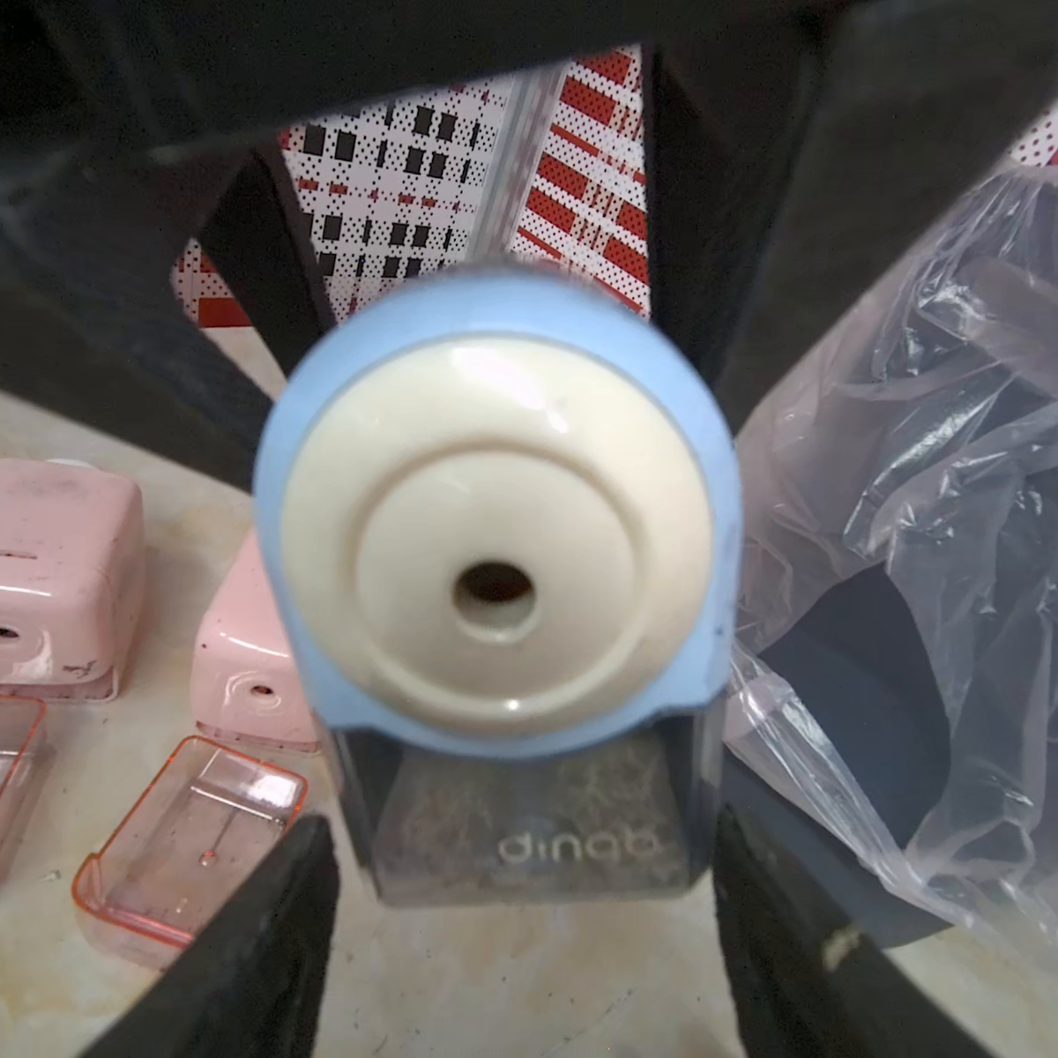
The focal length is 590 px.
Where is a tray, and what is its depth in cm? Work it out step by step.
Pixel: (533, 843)
Opposite edges: (349, 825), (718, 795)
Apparent size = sqrt((718 - 349)**2 + (825 - 795)**2) = 370 px
Actual size ~ 5.2 cm
Depth = focal length * actual size / apparent size = 590 * 5.2 / 370 = 8.3 cm
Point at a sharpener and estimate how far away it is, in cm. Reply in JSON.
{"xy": [494, 569], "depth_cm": 6.4}
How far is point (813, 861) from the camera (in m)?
0.282
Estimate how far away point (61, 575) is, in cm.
20.3
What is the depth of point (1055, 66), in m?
0.043
